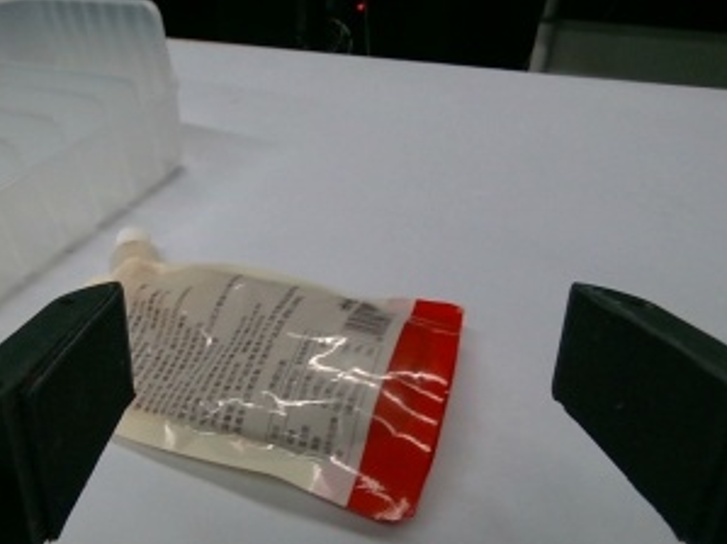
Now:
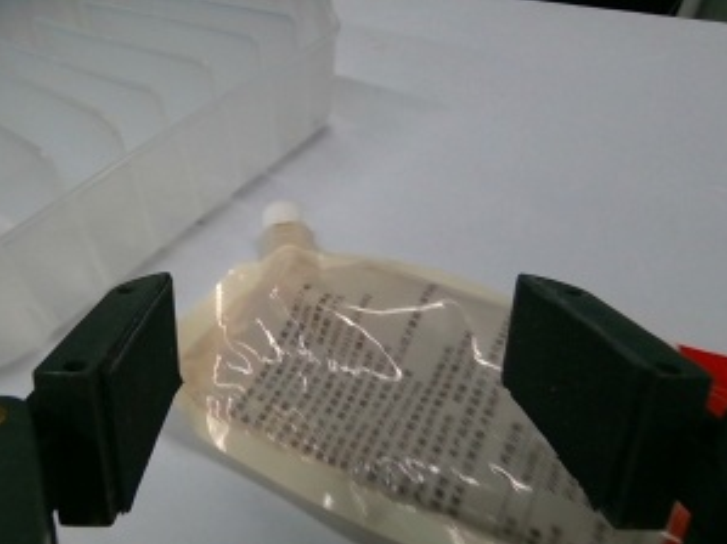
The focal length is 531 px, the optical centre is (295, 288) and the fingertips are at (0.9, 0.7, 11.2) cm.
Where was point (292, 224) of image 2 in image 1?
[138, 242]
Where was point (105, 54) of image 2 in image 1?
out of view
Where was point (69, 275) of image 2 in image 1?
out of view
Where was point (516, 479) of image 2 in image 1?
[279, 398]
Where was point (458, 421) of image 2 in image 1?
[243, 365]
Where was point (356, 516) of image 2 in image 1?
[167, 445]
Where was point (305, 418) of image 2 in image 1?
[137, 384]
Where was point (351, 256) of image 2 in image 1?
[189, 263]
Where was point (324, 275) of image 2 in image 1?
[160, 278]
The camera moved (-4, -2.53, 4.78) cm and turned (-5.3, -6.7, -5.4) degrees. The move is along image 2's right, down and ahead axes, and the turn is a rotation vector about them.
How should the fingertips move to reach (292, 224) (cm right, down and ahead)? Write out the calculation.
Same point in image 1: (138, 242)
Lens distortion: small
With the camera's turn undone = (138, 242) rotated by (5.3, 6.7, 5.4) degrees = (209, 182)
Shift in x = 209 - 292 = -83 px
Pixels from centre = 209 - 295 = -86 px
Depth = (focal length * move right - pixels from centre * move ahead) / shift = (531 * (-4) - (-86) * 4.78) / (-83) = (-2124 - (-411.08)) / (-83) = -1712.92 / (-83) = 20.6 cm
Right of the camera = (x - centre x) * depth / focal length = (292 - 295) * 20.6 / 531 = -0.1 cm
Down from the camera = (y - centre y) * depth / focal length = (224 - 288) * 20.6 / 531 = -2.5 cm
From the fingertips = (right, down, depth) - fingertips = (-0.1, -2.5, 20.6) - (0.9, 0.7, 11.2) = (-1.0, -3.2, 9.4) cm
Would the fingertips close on that exact spot? no
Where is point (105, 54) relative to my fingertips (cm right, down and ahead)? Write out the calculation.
Same point in image 1: out of view, so can't triangulate
Depth: about 23.8 cm
Right of the camera = (x - centre x) * depth / focal length = (105 - 295) * 23.8 / 531 = -8.5 cm
Down from the camera = (y - centre y) * depth / focal length = (54 - 288) * 23.8 / 531 = -10.5 cm
From the fingertips = (right, down, depth) - fingertips = (-8.5, -10.5, 23.8) - (0.9, 0.7, 11.2) = (-9.4, -11.2, 12.6) cm
Would the fingertips close on that exact spot? no
